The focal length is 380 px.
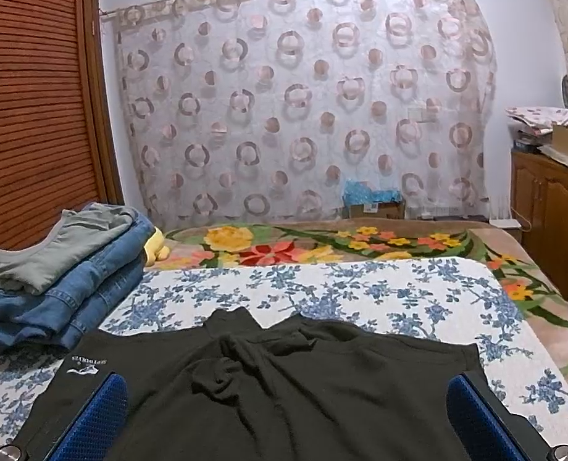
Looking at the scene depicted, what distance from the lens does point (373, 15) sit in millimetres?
1877

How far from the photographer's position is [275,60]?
2.04 m

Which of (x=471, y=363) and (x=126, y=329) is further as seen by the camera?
(x=126, y=329)

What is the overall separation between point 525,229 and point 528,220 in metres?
0.06

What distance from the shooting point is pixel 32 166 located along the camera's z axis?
3.271ft

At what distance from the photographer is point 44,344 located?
0.38m

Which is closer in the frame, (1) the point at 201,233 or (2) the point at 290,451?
(2) the point at 290,451

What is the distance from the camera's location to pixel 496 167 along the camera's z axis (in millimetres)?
1994

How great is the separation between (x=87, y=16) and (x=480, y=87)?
198.0 cm

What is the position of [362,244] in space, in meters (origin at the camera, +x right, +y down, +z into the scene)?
(0.276, 0.046, 1.345)

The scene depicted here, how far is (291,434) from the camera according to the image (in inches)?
9.50

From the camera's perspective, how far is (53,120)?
109.4 centimetres

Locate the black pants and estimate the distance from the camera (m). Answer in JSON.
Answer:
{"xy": [289, 437], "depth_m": 0.240}

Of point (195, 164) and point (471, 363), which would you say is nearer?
point (471, 363)

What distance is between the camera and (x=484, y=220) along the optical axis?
2019 millimetres

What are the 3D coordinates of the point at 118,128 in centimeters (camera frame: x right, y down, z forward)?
(-104.8, -66.8, 225.1)

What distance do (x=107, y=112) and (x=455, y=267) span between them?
7.362ft

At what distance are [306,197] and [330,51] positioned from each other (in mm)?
855
